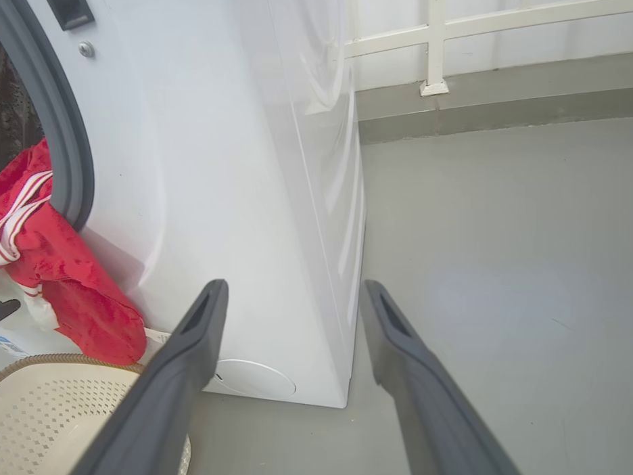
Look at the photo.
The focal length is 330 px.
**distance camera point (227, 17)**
About 13.1 centimetres.

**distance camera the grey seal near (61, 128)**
About 19.9 centimetres.

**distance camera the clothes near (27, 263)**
About 27.0 centimetres.

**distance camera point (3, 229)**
About 26.5 centimetres.

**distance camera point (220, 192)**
About 19.4 centimetres.

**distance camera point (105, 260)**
About 29.0 centimetres.

